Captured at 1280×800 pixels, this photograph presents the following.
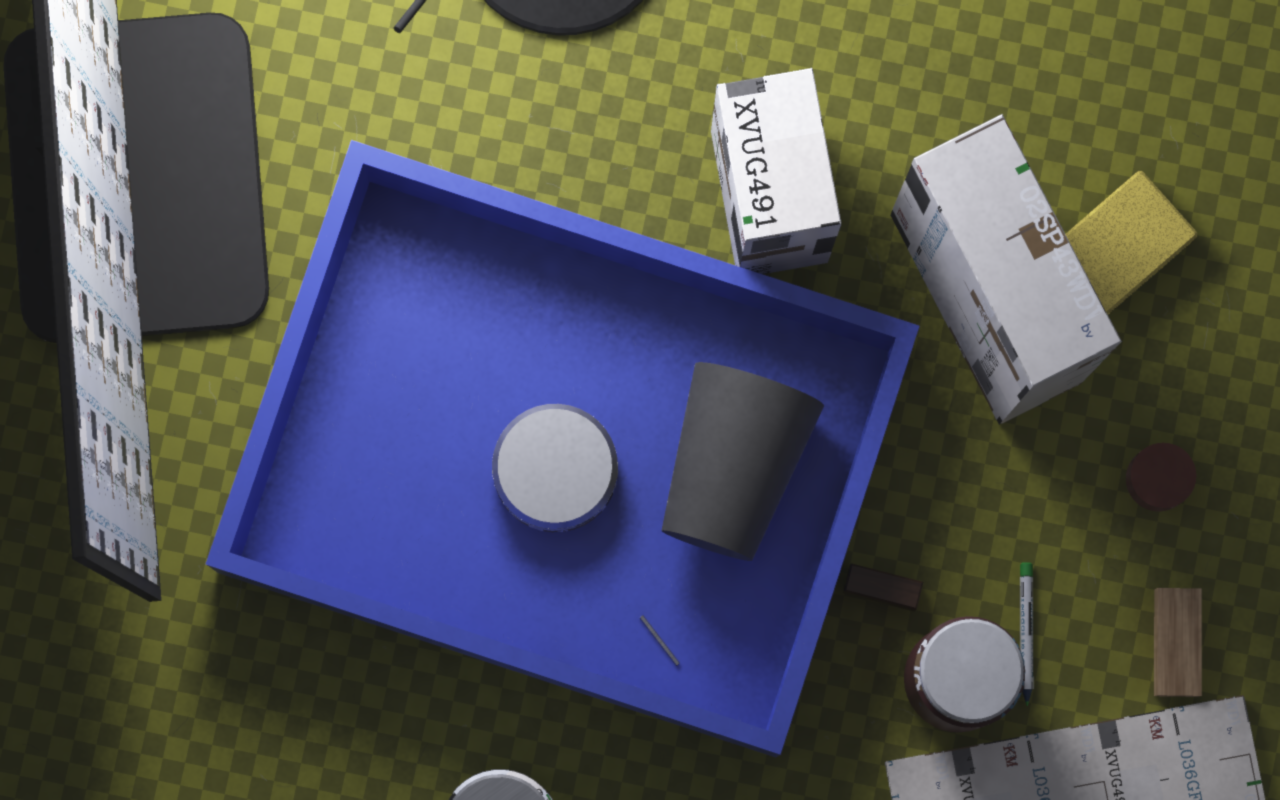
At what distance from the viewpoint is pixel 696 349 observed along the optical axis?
267.8cm

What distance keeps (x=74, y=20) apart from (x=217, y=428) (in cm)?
39.2

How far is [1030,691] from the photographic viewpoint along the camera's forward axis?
2648 millimetres

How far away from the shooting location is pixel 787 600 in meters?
2.658

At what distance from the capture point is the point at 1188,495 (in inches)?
104.09

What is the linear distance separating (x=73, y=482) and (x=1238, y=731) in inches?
33.78

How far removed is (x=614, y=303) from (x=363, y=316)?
0.172 m

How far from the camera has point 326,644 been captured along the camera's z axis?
2.656m

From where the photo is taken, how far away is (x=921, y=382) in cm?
267.9

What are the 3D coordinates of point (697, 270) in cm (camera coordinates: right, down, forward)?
(3.8, -8.7, 261.2)

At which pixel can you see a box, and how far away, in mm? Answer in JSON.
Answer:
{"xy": [775, 172], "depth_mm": 2528}

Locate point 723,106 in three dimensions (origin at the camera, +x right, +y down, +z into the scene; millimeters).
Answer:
(54, -190, 2533)

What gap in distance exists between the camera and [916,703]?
2603mm

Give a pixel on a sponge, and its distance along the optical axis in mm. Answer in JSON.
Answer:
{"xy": [1129, 239], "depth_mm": 2662}

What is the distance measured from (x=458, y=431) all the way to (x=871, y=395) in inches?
11.16

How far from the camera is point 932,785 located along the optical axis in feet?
8.646
